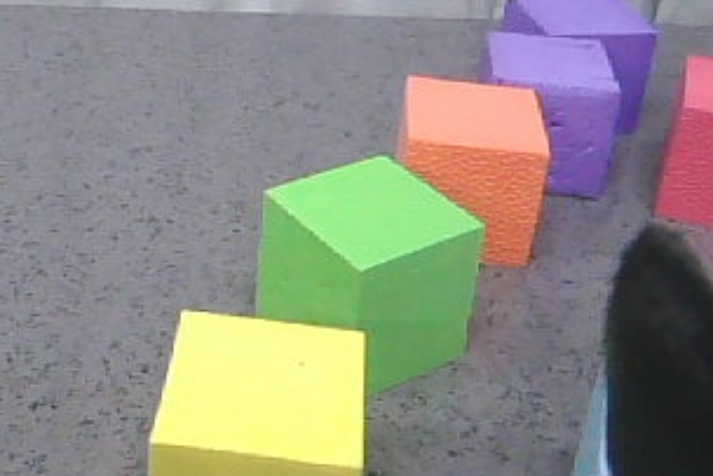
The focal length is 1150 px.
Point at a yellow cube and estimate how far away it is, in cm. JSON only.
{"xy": [256, 444], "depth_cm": 32.3}
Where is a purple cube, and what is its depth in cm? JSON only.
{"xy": [589, 15], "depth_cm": 61.8}
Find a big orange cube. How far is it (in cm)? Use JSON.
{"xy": [474, 139], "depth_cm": 48.9}
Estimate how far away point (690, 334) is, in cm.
8.9
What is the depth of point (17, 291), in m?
0.479
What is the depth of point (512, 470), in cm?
40.4
